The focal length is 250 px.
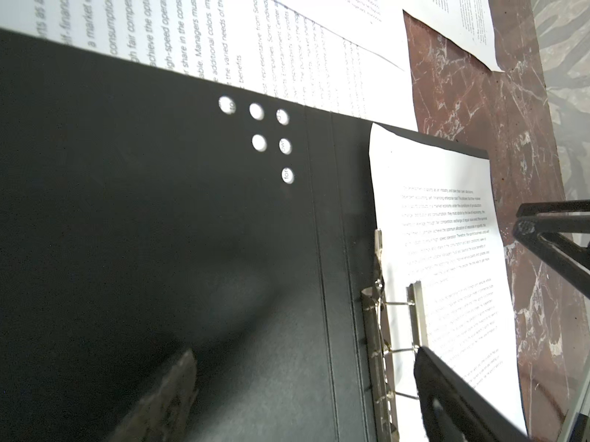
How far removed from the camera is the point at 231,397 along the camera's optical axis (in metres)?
0.104

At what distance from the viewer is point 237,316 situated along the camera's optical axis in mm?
108

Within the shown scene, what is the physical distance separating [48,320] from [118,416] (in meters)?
0.038

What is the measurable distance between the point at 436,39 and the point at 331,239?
231 mm

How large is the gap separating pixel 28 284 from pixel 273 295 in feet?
0.270

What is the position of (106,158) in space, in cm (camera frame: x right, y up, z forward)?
(-6.7, 2.0, 8.9)

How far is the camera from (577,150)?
46.9 centimetres

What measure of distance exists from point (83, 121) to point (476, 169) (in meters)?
0.308

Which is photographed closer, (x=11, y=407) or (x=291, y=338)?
(x=11, y=407)

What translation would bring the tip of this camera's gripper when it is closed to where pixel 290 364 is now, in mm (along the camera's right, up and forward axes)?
(-4, -14, 25)

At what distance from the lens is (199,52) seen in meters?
0.111

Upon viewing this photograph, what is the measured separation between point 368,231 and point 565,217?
0.443ft

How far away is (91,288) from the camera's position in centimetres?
8.4

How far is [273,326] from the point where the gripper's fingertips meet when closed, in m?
0.026

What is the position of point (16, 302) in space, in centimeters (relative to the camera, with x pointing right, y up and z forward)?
(-8.1, -2.2, 7.5)

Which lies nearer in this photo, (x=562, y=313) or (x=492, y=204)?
(x=492, y=204)

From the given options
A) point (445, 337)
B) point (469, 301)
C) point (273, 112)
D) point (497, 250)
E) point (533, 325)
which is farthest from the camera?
point (533, 325)

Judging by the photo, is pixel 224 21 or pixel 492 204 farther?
pixel 492 204

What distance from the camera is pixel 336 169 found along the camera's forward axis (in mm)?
148

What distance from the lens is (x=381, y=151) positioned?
16.8 centimetres

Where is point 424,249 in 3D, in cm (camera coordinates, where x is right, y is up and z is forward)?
(9.9, -2.0, 18.6)

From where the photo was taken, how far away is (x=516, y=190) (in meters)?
0.318

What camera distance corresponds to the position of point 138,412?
6.7 centimetres

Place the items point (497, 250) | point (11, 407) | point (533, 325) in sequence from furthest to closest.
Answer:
point (533, 325), point (497, 250), point (11, 407)

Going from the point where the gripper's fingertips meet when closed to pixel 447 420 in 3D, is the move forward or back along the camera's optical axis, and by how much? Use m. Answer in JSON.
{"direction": "back", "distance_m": 0.020}

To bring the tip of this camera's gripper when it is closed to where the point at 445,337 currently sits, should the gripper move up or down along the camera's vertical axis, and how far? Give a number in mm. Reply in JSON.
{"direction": "down", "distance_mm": 35}

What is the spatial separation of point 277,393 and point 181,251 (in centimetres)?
7.4
